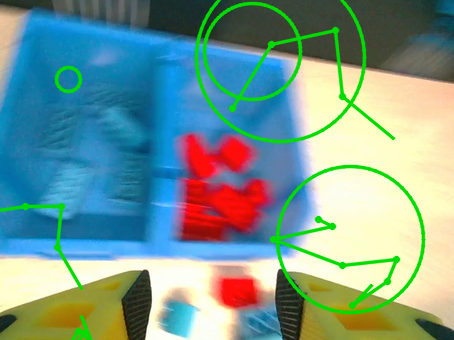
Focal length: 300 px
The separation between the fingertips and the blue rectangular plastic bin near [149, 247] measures 0.209 meters.
